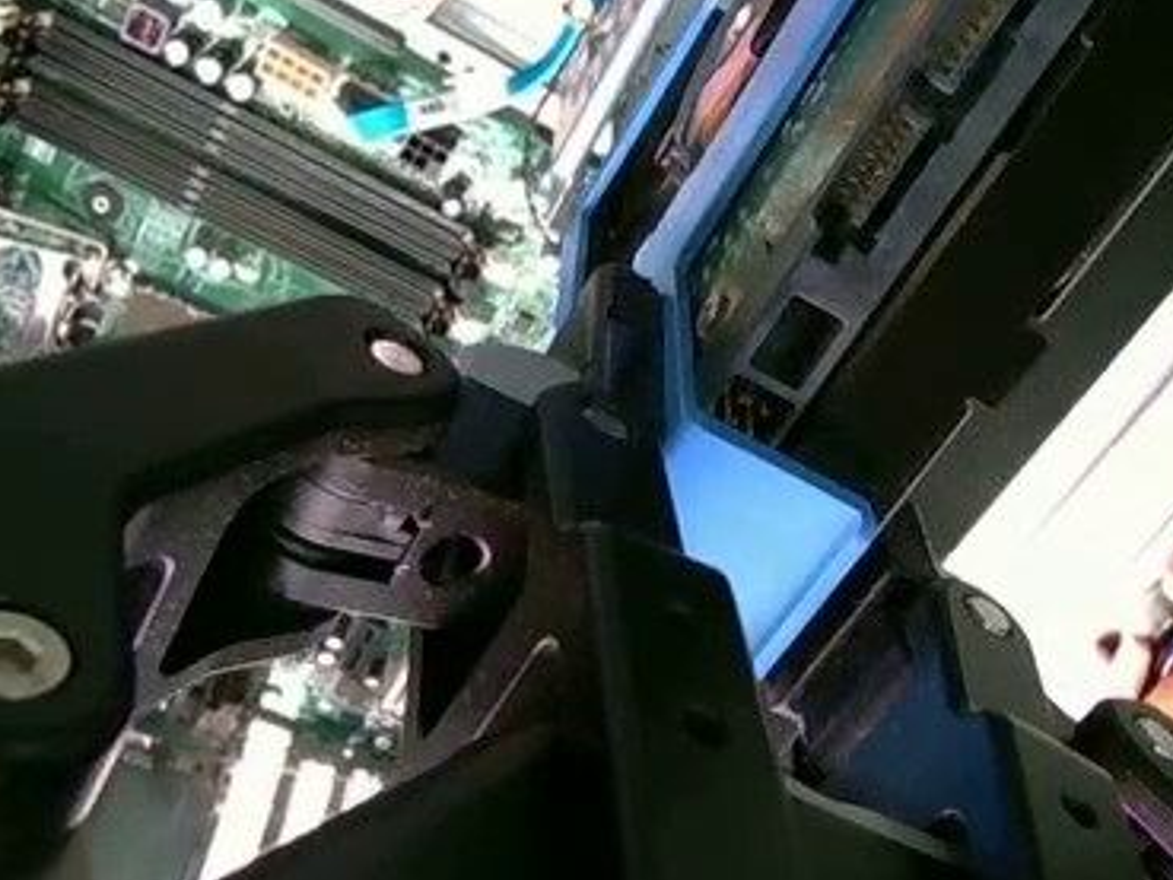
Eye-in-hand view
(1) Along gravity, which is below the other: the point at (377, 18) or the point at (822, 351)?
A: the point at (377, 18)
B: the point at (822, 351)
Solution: A
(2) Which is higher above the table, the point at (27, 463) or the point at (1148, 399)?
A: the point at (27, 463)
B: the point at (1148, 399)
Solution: A
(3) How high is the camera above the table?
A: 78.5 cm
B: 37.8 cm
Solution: B
